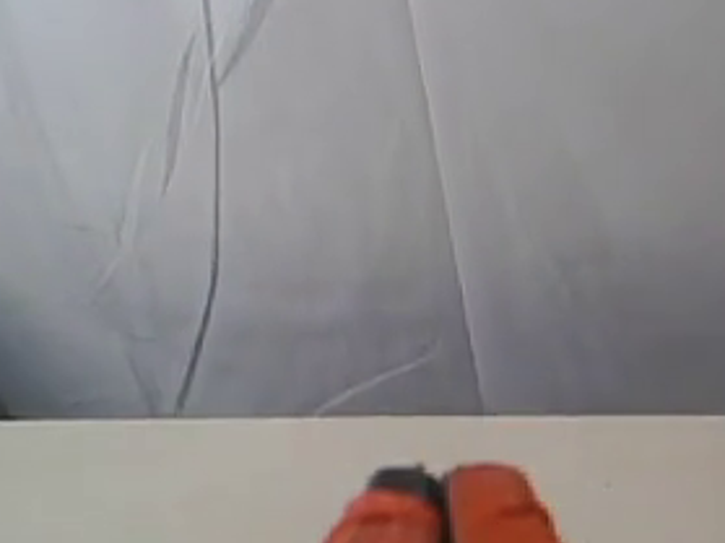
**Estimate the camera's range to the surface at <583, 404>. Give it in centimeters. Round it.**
Around 86 cm

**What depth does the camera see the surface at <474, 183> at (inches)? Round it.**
Around 32 in

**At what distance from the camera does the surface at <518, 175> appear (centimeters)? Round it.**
Around 81 cm

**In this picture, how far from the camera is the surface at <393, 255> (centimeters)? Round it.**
Around 87 cm

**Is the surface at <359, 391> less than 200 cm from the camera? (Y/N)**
Y

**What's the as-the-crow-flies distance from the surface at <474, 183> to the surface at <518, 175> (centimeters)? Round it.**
Around 3 cm

